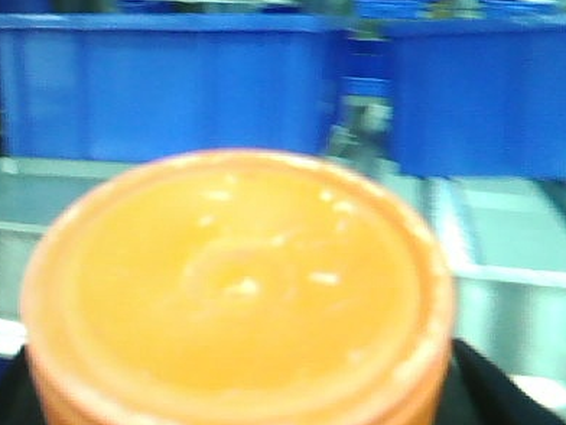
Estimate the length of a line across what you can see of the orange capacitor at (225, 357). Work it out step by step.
True size ≈ 4.5 cm
Edge pixels: (28, 357), (449, 357)
Size in pixels = 449 − 28 = 421 px
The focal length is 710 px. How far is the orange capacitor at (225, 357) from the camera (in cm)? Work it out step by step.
Depth = focal length × true size ÷ size in pixels = 710 × 4.5 ÷ 421 = 7.6 cm
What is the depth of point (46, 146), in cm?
74.8
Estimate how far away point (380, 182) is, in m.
0.705
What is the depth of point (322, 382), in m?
0.071
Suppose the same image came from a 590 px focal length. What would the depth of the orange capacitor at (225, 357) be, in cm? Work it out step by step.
Depth = focal length × true size ÷ size in pixels = 590 × 4.5 ÷ 421 = 6.3 cm
